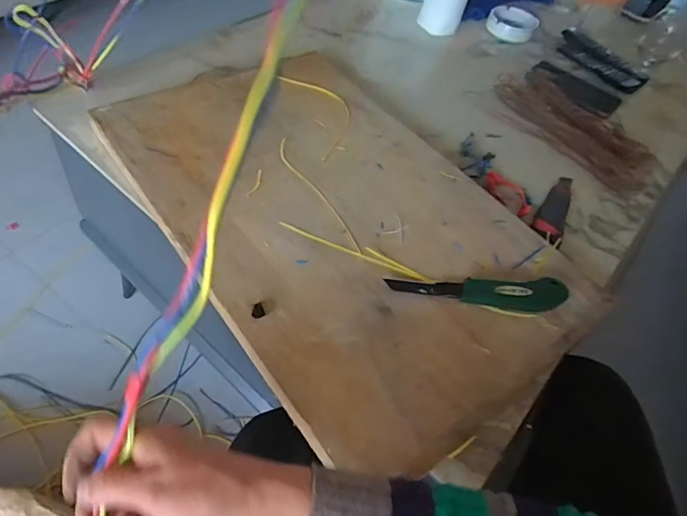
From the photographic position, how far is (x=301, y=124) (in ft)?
2.173

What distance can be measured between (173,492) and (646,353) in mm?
1097

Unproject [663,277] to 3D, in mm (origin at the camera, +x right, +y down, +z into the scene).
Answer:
(688, 42, 1085)

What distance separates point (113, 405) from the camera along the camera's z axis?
860 millimetres

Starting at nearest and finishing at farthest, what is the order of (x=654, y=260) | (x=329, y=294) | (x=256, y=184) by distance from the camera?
(x=329, y=294)
(x=256, y=184)
(x=654, y=260)

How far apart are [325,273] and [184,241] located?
0.160 meters

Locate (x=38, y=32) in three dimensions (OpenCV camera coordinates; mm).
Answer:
(-466, -344, 679)

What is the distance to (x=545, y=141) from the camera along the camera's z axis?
2.625ft

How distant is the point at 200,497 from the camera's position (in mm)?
264

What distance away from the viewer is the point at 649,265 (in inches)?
43.16

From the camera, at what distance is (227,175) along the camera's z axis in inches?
9.70

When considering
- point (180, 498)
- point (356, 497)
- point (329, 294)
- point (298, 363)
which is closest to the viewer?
point (180, 498)

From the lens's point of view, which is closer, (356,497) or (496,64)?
(356,497)

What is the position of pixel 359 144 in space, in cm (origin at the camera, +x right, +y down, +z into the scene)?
(2.1, -16.0, 66.9)

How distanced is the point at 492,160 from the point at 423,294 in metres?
0.328

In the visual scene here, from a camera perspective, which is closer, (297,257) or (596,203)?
(297,257)

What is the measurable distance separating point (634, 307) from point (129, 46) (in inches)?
44.59

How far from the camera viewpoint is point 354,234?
22.06 inches

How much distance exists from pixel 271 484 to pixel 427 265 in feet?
1.109

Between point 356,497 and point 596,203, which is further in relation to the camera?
point 596,203

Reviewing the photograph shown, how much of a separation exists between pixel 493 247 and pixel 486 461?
9.88 inches

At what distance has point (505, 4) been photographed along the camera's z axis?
1.076 meters

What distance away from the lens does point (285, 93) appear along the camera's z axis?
0.695 m
